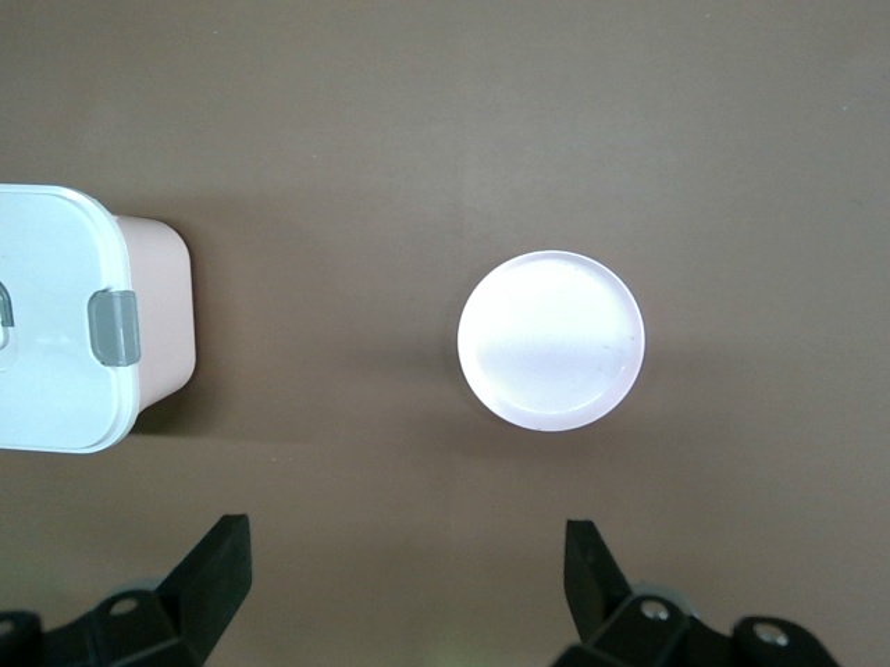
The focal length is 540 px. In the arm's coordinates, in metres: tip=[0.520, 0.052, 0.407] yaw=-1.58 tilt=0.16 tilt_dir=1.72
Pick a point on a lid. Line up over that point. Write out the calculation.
Lid: at (70, 339)
Spot straight below the gripper: (495, 337)
Gap right in the image ≈ -0.362 m
Gap up in the image ≈ 0.017 m
Image right, in the arm's axes = (cos(yaw), sin(yaw)) = (cos(-1.58), sin(-1.58)) = (-0.009, -1.000)
Image up, in the arm's axes = (-sin(yaw), cos(yaw)) = (1.000, -0.009)
Move = gap right * image right + gap up * image up = -0.362 * (-0.009, -1.000) + 0.017 * (1.000, -0.009) = (0.020, 0.362) m
New position = tip + move = (0.520, 0.052) + (0.020, 0.362) = (0.540, 0.414) m
Distance to move = sqrt(0.020^2 + 0.362^2) = 0.363 m
Already lined up (within 0.02 m)? 0.363 >= 0.02, so no
